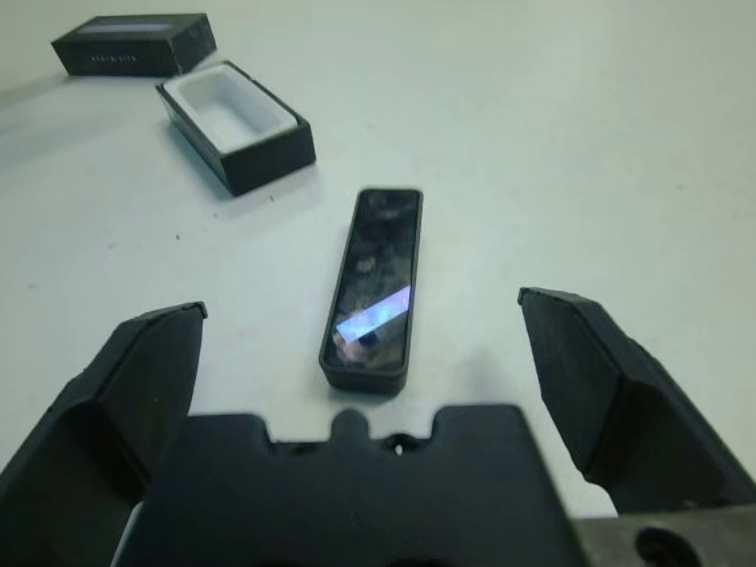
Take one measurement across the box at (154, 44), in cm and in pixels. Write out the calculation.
True size ~ 12.9 cm
Endpoints: (54, 47), (215, 43)
Size in the image = sqrt((215 - 54)**2 + (47 - 43)**2) = 161 px
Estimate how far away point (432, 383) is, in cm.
13.3
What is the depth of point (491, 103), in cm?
23.7
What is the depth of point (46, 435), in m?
0.07
